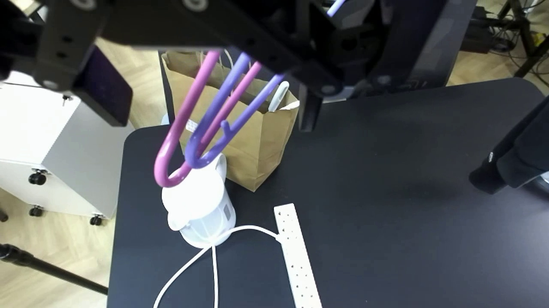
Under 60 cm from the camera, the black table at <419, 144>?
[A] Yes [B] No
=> [B] No
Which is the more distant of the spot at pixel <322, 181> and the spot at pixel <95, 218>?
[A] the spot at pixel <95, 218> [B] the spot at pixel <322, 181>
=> [A] the spot at pixel <95, 218>
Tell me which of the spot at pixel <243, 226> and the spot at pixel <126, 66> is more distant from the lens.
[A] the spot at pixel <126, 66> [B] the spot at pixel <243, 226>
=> [A] the spot at pixel <126, 66>
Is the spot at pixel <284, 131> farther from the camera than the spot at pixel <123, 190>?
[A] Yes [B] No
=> [B] No
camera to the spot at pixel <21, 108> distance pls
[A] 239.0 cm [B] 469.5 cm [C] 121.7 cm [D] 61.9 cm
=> [C] 121.7 cm
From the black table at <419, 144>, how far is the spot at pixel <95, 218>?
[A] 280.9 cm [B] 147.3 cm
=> [B] 147.3 cm
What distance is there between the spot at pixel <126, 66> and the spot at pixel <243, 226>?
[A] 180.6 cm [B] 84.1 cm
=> [A] 180.6 cm
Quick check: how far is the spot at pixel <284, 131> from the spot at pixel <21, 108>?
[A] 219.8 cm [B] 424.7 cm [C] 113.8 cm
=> [C] 113.8 cm
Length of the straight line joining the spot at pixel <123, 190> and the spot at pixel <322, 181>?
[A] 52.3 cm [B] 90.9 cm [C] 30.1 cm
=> [A] 52.3 cm
